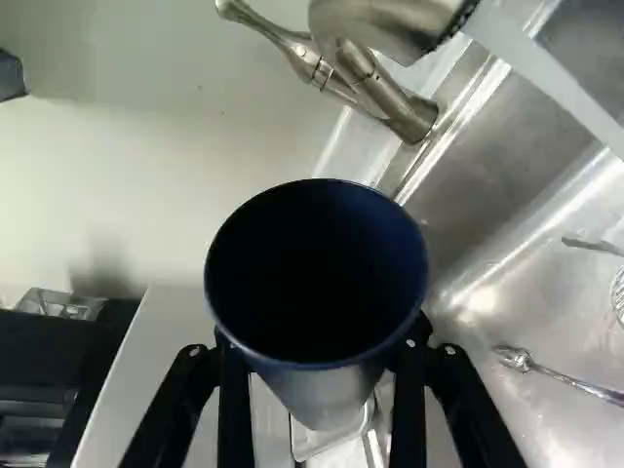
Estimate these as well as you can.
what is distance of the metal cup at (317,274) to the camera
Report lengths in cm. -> 15.6cm
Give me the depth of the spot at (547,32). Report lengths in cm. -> 21.4cm
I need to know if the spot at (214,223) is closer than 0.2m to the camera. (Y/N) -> N
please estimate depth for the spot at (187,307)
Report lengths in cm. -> 47.5cm
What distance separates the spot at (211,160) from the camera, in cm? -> 40.5cm
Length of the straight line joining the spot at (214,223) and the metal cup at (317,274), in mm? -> 404mm
